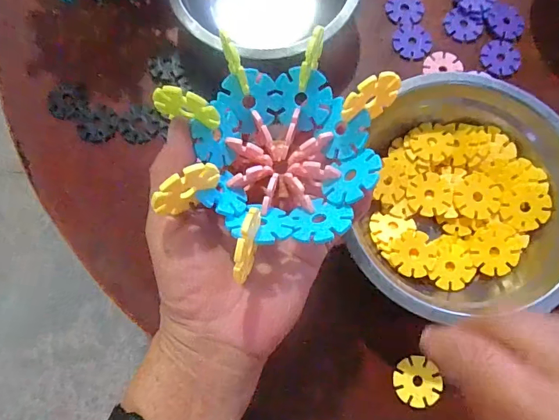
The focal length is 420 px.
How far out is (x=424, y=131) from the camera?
311 millimetres

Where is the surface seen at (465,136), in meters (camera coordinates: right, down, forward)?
(0.137, -0.054, 0.307)

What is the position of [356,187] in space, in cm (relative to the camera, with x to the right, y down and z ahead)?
(3.7, -1.1, 20.0)

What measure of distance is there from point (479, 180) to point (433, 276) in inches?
3.03

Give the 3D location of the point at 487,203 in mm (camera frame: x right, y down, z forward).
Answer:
(147, -4, 296)

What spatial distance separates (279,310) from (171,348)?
54 millimetres

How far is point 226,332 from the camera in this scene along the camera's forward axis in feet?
0.636

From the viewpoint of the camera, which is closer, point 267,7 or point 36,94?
point 36,94

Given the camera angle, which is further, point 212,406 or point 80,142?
point 80,142

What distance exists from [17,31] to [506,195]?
39.7 centimetres

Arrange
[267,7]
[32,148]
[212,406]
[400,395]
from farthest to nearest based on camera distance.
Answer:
[267,7]
[32,148]
[400,395]
[212,406]

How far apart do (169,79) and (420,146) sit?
202 mm

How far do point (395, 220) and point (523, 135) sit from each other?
11.0cm

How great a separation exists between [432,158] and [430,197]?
28mm

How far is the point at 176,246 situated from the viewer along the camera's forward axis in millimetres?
192

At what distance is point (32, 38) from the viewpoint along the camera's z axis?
0.339 metres

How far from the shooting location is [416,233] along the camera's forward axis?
29.5 cm

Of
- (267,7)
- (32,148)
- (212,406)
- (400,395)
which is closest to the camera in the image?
(212,406)

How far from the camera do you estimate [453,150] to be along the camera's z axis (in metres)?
0.307

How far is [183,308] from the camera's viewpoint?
19.3 cm

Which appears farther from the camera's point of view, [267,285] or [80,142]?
[80,142]

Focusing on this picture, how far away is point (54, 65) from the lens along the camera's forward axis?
0.337m

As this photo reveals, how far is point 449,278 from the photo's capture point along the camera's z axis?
0.949ft
